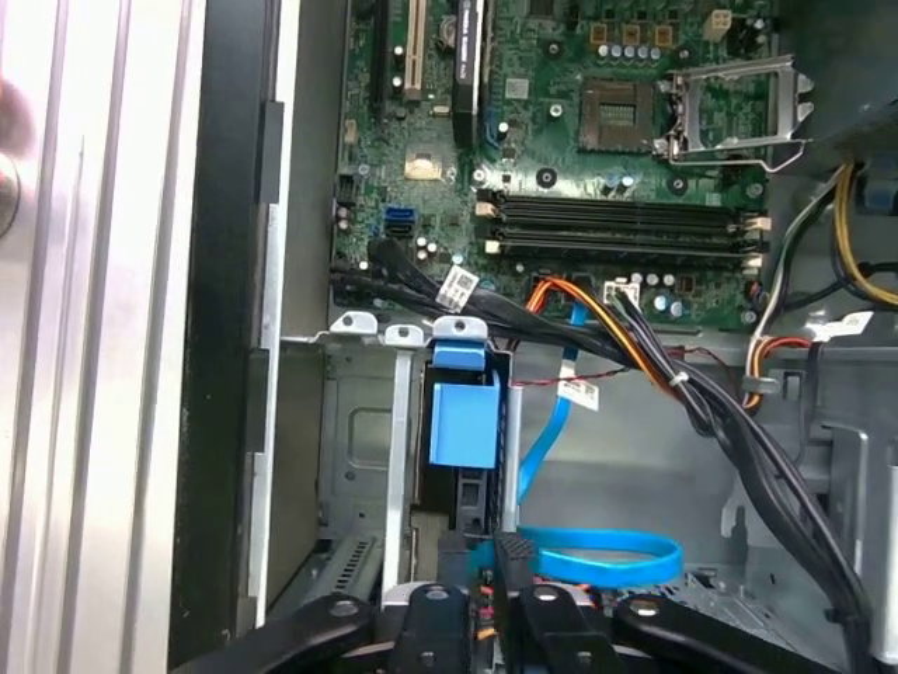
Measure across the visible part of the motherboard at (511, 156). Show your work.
True span ≈ 23.9 cm
Edge pixels: (341, 150), (761, 166)
Span in pixels = √((761 − 341)² + (166 − 150)²) = 420 px
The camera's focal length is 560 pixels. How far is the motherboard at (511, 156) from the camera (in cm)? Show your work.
Depth = focal length × true span ÷ span in pixels = 560 × 23.9 ÷ 420 = 31.9 cm
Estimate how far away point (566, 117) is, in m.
0.319
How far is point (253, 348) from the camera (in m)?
0.168
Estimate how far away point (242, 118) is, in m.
0.165
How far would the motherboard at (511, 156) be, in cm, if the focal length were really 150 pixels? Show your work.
Depth = focal length × true span ÷ span in pixels = 150 × 23.9 ÷ 420 = 8.5 cm
